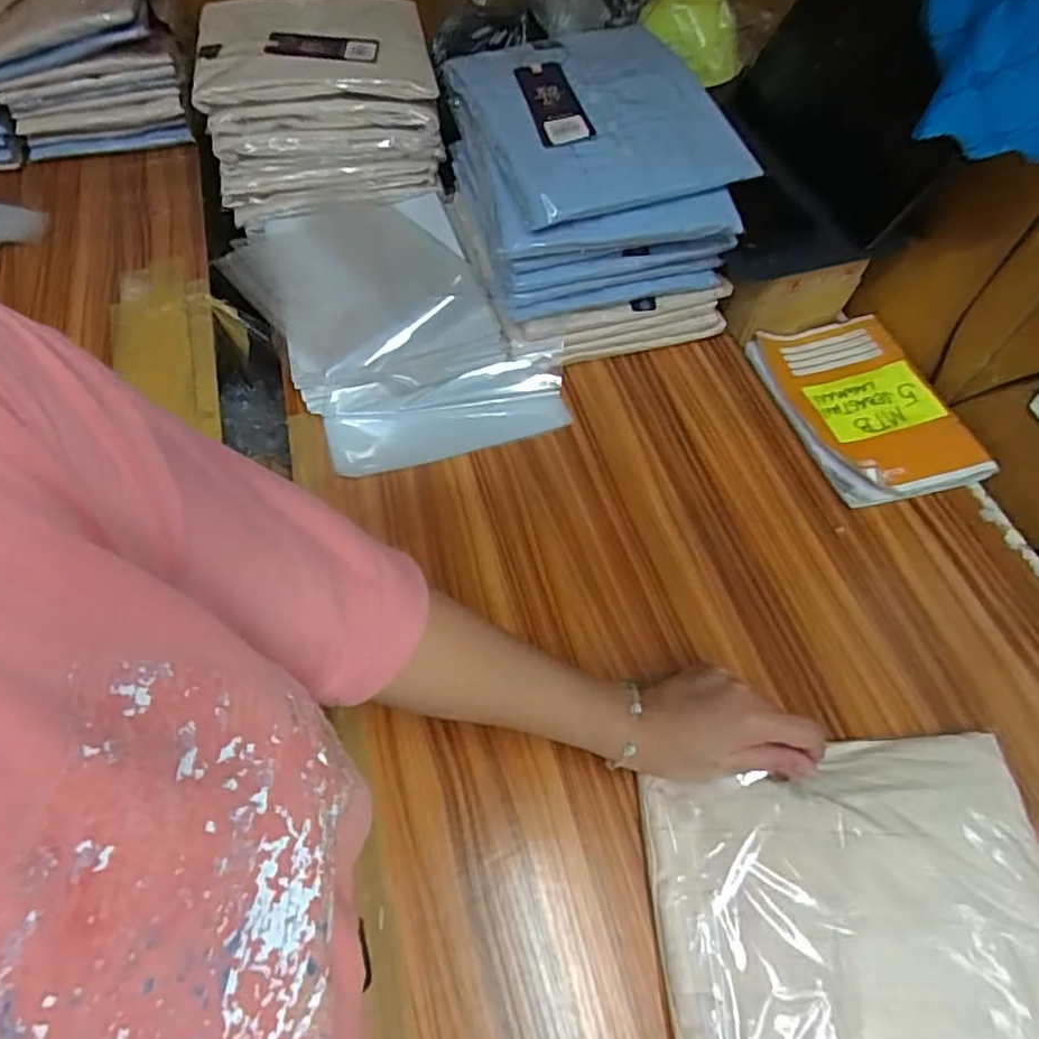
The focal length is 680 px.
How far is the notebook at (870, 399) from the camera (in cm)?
66.1
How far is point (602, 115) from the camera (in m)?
0.618
